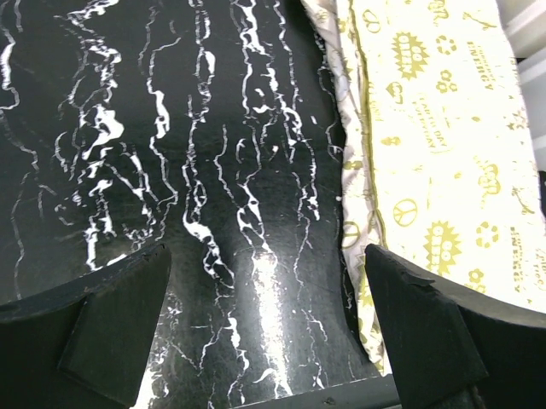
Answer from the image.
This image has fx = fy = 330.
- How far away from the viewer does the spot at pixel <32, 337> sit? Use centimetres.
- I'd estimate 6.2 centimetres.
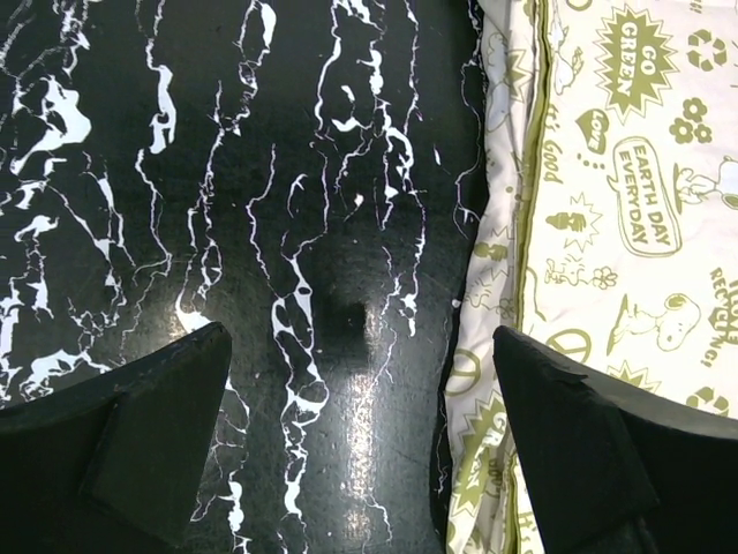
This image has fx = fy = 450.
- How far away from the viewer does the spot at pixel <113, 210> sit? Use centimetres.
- I'd estimate 25.4 centimetres.
